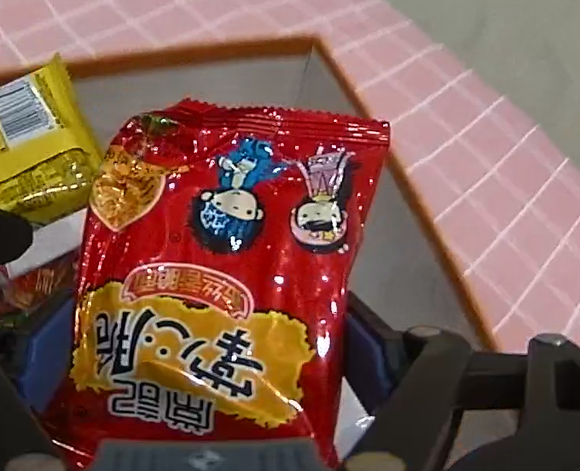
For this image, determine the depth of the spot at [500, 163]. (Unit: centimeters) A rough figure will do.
41 cm.
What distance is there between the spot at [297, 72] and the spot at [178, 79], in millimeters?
59 mm.
